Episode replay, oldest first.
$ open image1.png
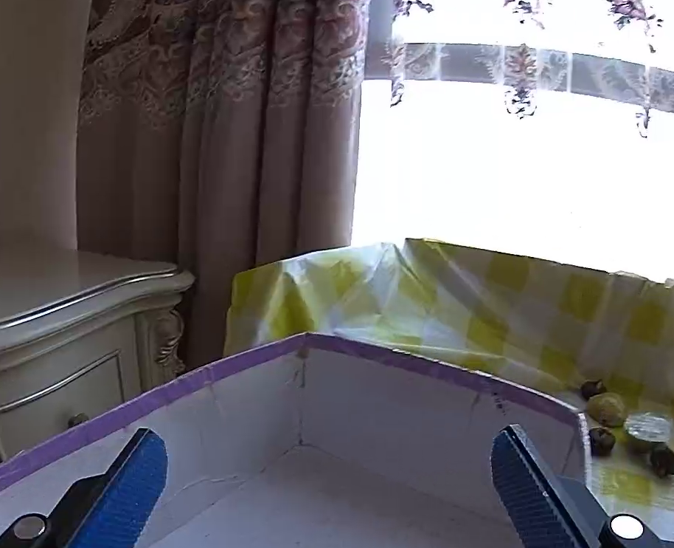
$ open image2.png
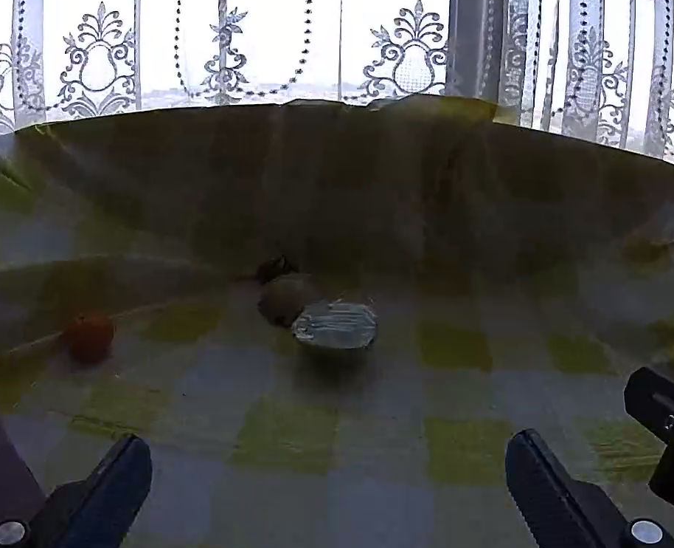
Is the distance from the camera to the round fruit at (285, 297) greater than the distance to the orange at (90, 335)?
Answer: Yes
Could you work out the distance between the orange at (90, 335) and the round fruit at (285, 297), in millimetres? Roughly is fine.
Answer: 161
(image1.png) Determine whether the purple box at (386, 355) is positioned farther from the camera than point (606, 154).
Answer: No
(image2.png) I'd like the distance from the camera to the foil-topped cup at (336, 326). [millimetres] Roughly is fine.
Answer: 313
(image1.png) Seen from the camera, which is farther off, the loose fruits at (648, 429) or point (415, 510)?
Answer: loose fruits at (648, 429)
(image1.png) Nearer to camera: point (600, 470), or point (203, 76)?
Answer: point (600, 470)
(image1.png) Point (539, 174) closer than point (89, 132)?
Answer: Yes
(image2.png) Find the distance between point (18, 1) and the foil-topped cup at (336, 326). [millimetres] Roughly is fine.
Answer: 578
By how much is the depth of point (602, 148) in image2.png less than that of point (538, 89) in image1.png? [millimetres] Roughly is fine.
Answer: 201
